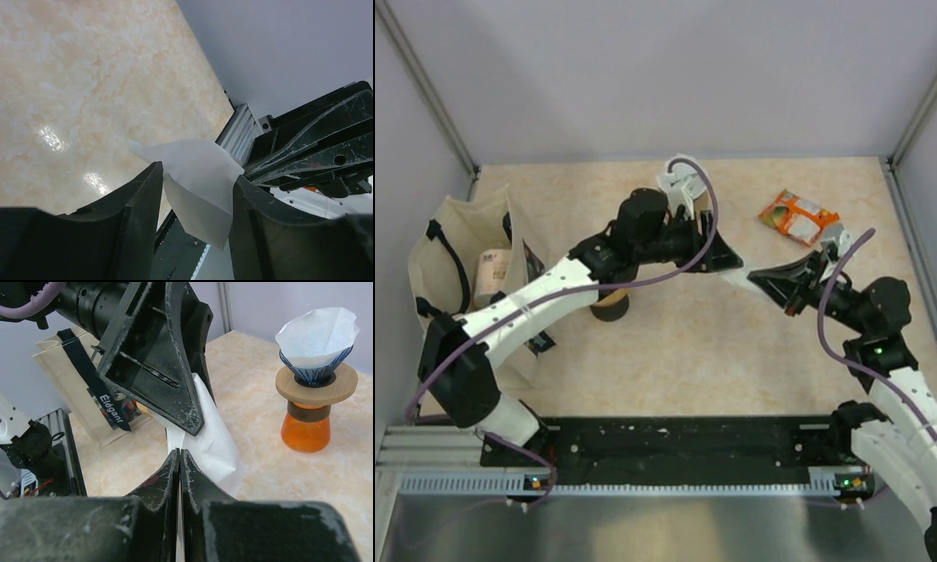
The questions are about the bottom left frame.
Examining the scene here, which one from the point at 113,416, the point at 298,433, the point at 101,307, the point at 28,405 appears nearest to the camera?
the point at 101,307

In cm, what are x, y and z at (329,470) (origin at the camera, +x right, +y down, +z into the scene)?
(25.2, 8.3, 40.0)

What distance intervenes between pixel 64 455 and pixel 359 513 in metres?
0.64

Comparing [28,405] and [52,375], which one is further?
[28,405]

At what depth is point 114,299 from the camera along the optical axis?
185 millimetres

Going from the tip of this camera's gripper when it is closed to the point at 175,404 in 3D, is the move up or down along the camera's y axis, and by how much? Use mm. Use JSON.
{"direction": "up", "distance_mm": 34}

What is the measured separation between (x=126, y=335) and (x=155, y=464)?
0.39 meters

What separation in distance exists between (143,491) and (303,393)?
34.3 cm

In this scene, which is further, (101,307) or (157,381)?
(101,307)

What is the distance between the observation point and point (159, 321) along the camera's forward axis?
163mm

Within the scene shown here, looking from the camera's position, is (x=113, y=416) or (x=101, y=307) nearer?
(x=101, y=307)

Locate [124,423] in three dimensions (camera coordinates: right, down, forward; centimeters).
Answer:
(-15.9, -0.1, 58.5)

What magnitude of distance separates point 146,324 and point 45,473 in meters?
0.51

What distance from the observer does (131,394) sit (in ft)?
0.54

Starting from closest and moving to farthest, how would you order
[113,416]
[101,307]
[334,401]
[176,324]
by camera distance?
[176,324] → [101,307] → [334,401] → [113,416]

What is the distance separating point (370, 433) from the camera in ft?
1.41

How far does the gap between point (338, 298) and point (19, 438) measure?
77.3 centimetres

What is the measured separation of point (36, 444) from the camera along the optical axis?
48.2cm

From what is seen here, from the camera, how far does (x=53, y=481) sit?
536 millimetres

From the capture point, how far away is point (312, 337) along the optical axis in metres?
0.31

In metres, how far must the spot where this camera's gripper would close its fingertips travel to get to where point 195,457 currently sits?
0.02

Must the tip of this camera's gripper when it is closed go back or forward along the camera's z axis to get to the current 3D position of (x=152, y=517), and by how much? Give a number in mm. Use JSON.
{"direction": "back", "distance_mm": 108}

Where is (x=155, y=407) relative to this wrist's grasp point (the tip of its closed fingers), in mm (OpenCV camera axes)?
(-18, -32, 12)

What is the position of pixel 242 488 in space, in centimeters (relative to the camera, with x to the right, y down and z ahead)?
(10.3, 11.9, 41.7)

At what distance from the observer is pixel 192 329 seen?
0.690ft

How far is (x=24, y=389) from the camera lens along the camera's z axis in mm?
722

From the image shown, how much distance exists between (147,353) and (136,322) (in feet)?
0.07
